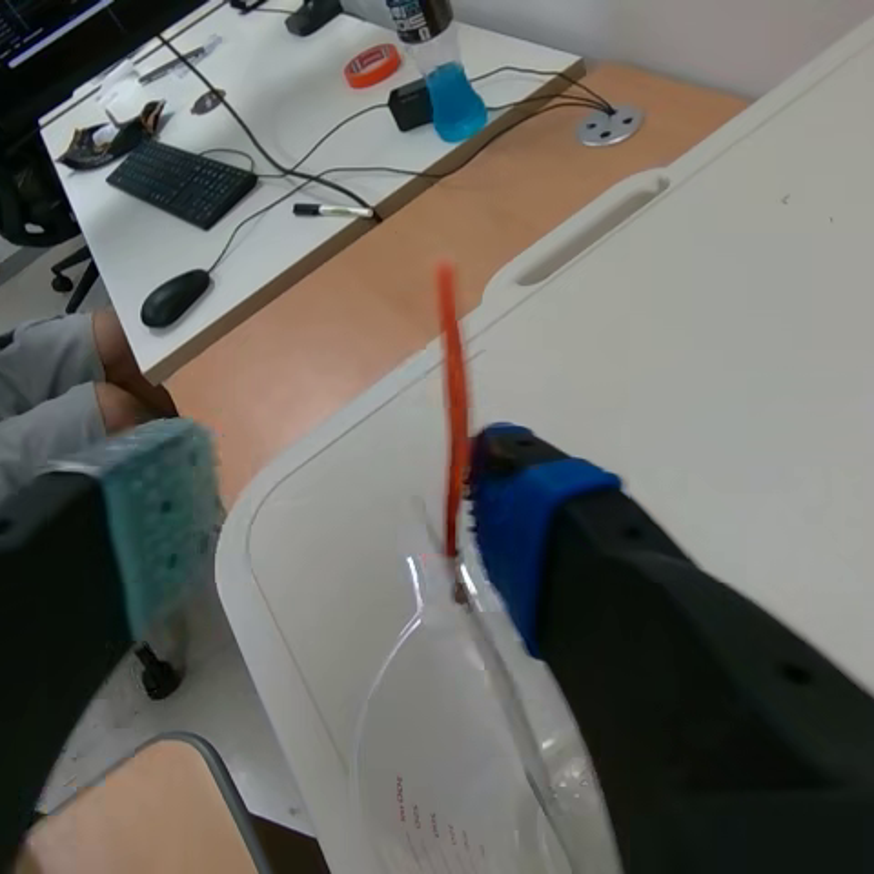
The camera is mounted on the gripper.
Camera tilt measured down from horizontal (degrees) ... 50
